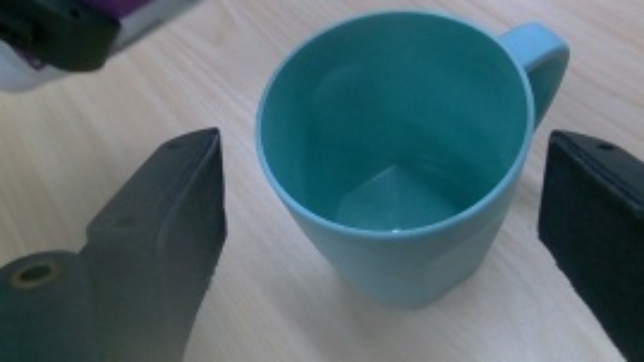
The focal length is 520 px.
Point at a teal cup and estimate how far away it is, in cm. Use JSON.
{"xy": [405, 101], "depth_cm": 21.9}
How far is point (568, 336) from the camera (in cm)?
20.9
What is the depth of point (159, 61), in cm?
34.3
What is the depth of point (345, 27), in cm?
18.7
